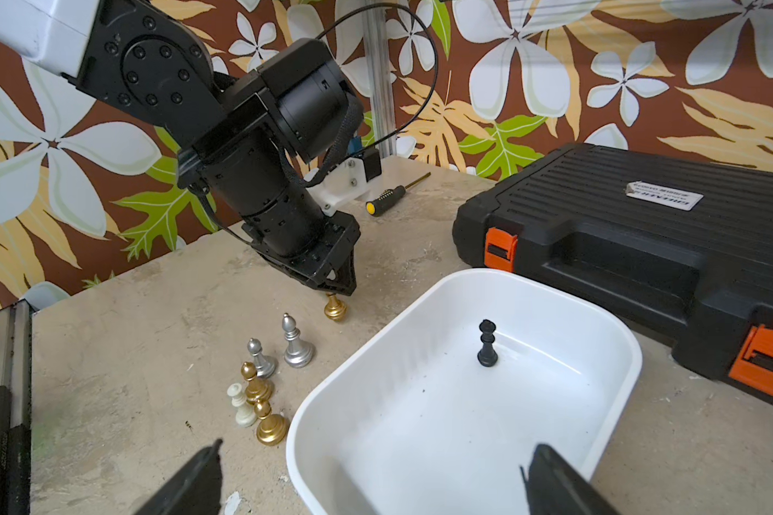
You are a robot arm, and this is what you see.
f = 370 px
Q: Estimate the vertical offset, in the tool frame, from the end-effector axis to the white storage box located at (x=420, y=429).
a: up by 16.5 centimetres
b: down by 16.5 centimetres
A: b
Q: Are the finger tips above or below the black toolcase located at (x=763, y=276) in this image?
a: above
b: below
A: b
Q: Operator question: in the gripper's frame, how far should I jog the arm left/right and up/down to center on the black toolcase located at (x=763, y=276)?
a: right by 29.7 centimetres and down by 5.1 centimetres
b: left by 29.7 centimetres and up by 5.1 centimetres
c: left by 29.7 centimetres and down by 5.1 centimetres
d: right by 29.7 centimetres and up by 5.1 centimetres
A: a
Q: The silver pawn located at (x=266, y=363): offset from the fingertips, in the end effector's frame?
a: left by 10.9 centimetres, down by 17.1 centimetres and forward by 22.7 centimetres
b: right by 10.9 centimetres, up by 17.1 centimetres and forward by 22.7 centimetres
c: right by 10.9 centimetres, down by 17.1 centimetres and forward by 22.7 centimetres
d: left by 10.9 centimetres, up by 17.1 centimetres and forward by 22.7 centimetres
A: a
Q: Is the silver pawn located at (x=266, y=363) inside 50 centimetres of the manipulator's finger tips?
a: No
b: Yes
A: b
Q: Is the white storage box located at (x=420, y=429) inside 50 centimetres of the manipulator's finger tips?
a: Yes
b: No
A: a
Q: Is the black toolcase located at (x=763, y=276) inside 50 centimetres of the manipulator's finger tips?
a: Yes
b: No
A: a
